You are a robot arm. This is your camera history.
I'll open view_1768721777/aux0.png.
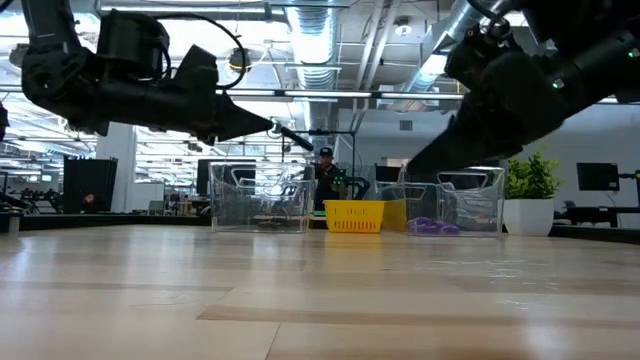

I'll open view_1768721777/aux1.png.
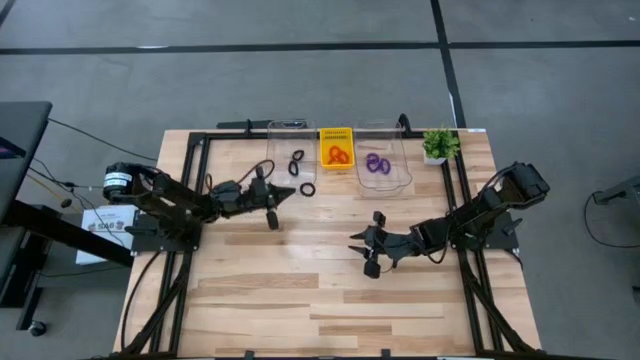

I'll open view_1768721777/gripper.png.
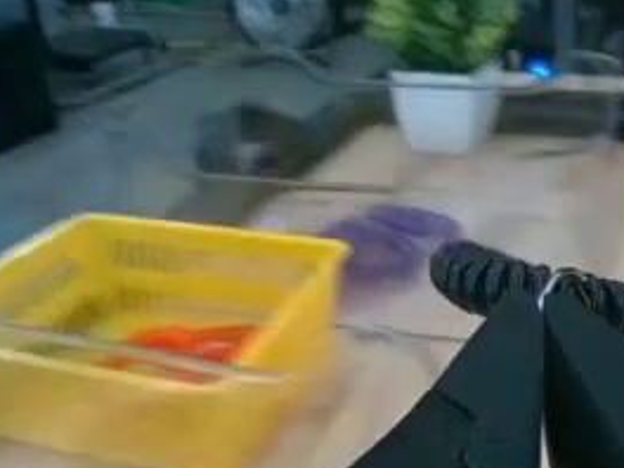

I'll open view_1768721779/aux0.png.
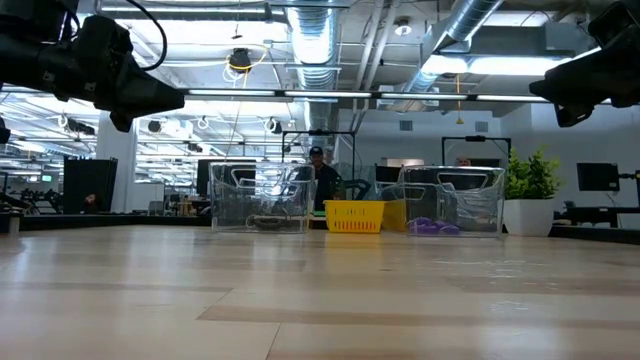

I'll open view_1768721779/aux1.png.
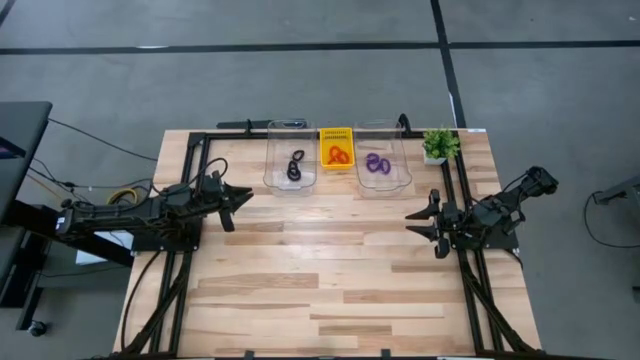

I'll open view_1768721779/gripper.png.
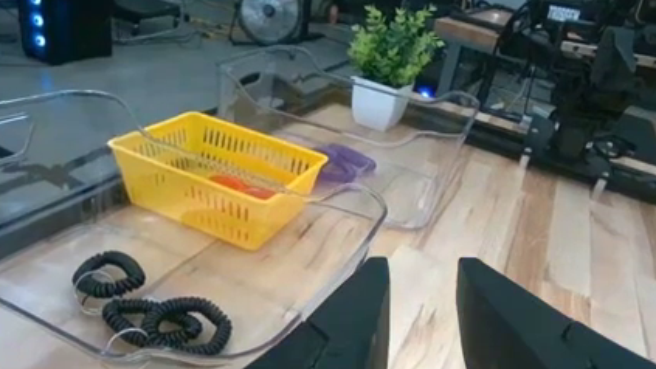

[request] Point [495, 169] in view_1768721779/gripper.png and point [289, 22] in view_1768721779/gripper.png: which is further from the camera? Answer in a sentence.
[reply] Of point [495, 169] in view_1768721779/gripper.png and point [289, 22] in view_1768721779/gripper.png, the more distant from the viewpoint is point [289, 22] in view_1768721779/gripper.png.
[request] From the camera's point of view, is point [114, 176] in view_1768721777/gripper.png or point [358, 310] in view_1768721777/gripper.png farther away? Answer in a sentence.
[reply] As for point [358, 310] in view_1768721777/gripper.png and point [114, 176] in view_1768721777/gripper.png, the farther away is point [114, 176] in view_1768721777/gripper.png.
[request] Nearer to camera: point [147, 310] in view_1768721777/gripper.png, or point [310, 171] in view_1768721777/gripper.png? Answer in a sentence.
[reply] Of point [147, 310] in view_1768721777/gripper.png and point [310, 171] in view_1768721777/gripper.png, the camera is closer to point [147, 310] in view_1768721777/gripper.png.
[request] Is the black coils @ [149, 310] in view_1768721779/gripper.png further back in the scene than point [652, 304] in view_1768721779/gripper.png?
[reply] No.
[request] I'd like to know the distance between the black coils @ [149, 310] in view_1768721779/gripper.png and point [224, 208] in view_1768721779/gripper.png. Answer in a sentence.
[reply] The direct distance between the black coils @ [149, 310] in view_1768721779/gripper.png and point [224, 208] in view_1768721779/gripper.png works out to 10.4 centimeters.
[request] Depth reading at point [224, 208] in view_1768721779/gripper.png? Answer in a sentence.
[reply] The distance from the camera to point [224, 208] in view_1768721779/gripper.png is 40.4 centimeters.
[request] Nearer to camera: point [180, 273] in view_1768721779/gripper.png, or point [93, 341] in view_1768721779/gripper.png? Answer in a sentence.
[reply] From the camera's viewpoint, the closer of point [180, 273] in view_1768721779/gripper.png and point [93, 341] in view_1768721779/gripper.png is point [93, 341] in view_1768721779/gripper.png.
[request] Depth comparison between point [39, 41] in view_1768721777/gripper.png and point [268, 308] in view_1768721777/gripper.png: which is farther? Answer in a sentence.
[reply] Out of point [39, 41] in view_1768721777/gripper.png and point [268, 308] in view_1768721777/gripper.png, the one further from the camera is point [39, 41] in view_1768721777/gripper.png.
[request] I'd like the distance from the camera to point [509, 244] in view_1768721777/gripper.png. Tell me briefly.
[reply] Point [509, 244] in view_1768721777/gripper.png sits 45.6 centimeters from the camera.
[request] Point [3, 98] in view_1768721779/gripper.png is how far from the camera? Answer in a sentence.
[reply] As far as I can tell, point [3, 98] in view_1768721779/gripper.png is 269.0 centimeters from the camera.
